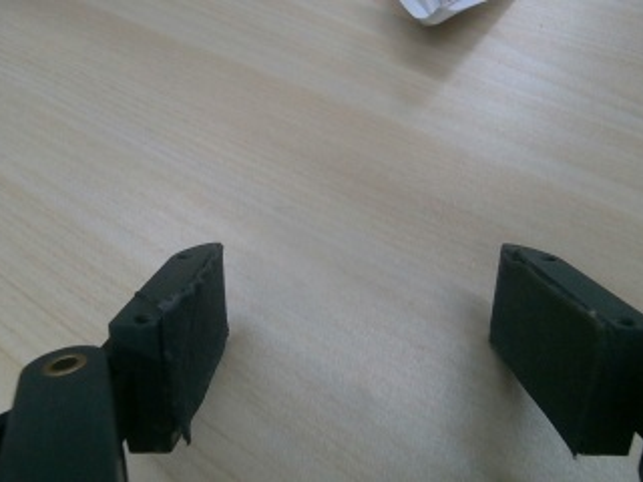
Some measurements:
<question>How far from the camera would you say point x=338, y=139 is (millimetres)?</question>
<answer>~143 millimetres</answer>
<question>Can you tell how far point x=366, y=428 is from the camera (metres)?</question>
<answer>~0.098 metres</answer>
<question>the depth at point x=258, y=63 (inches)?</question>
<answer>~6.4 inches</answer>
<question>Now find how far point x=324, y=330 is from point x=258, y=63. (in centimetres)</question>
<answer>~10.6 centimetres</answer>
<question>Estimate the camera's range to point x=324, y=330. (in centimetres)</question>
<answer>~11.0 centimetres</answer>
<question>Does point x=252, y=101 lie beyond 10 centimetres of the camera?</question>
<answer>yes</answer>
